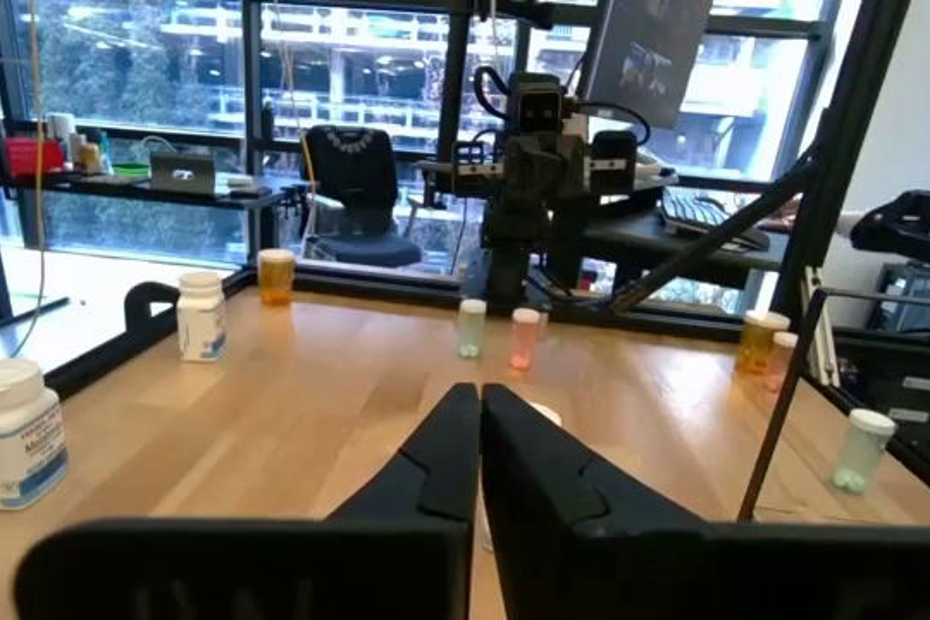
Say left or right: where is the white bottle seen at (x=7, y=429) relative to the gripper in the picture?
left
After a forward step of 8 cm, would the gripper's fingertips sit beyond the white cap seen at (x=4, y=381)? True or false?
false
which direction should the gripper slide sideways so it gets closer to the white cap seen at (x=4, y=381)?
left
Which vertical direction in the image takes the gripper away from the white bottle seen at (x=7, y=429), down or up?
up
